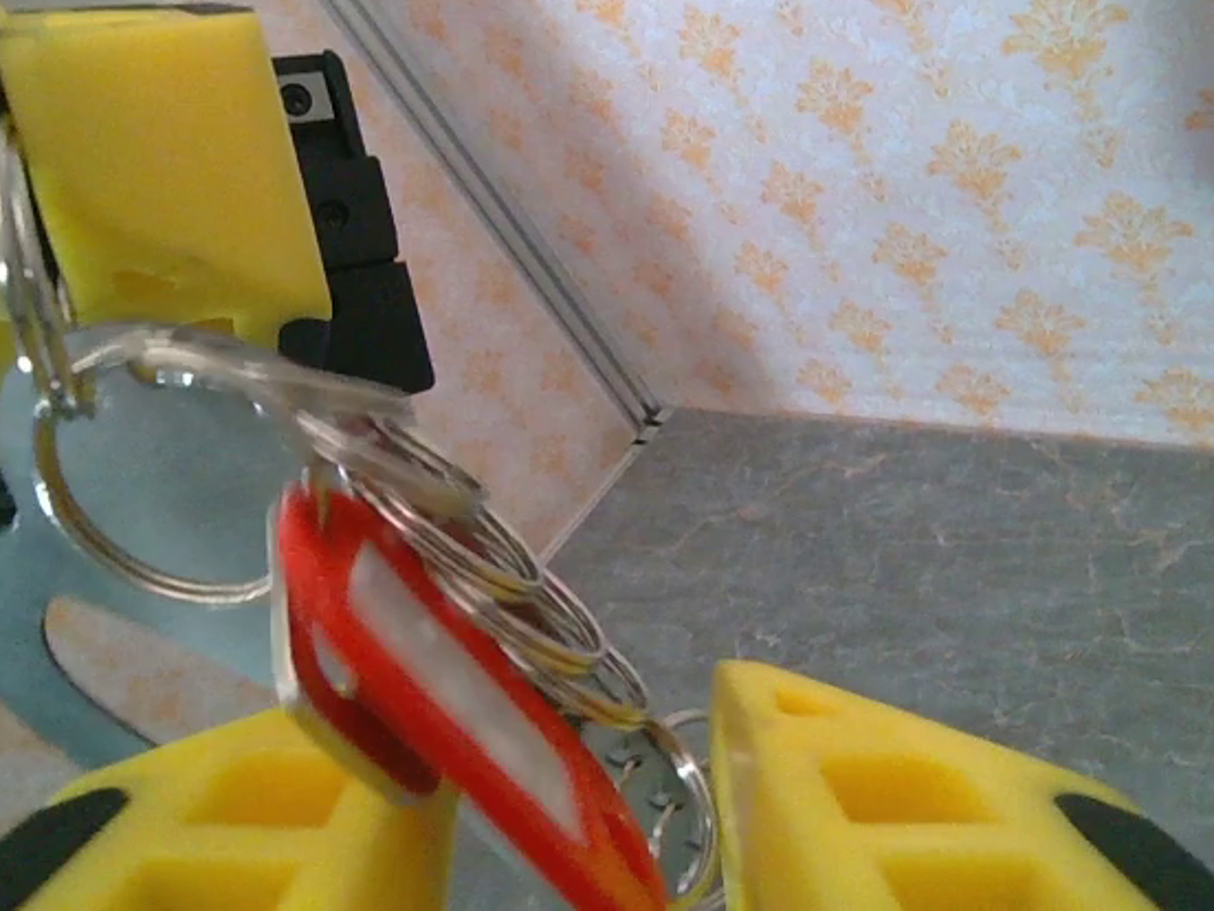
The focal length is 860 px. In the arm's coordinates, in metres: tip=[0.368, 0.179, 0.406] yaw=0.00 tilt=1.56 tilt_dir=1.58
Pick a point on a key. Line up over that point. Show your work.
Key: pixel (436, 703)
Spot straight below the gripper: (590, 699)
Offset right in the image ≈ 0.006 m (measured parallel to the ground, though from here the point appears left of the landing spot)
Offset up in the image ≈ -0.026 m
Image right, in the arm's axes = (cos(yaw), sin(yaw)) = (cos(0.00), sin(0.00)) = (1.000, 0.000)
Image up, in the arm's axes = (-sin(yaw), cos(yaw)) = (0.000, 1.000)
Move = offset right * image right + offset up * image up = 0.006 * (1.000, 0.000) + (-0.026) * (0.000, 1.000) = (0.006, -0.026) m
Target = tip + move = (0.368, 0.179) + (0.006, -0.026) = (0.374, 0.153) m
Length of the move = sqrt(0.006^2 + (-0.026)^2) = 0.027 m
Lined up before moving (within 0.02 m)? 0.027 >= 0.02, so no
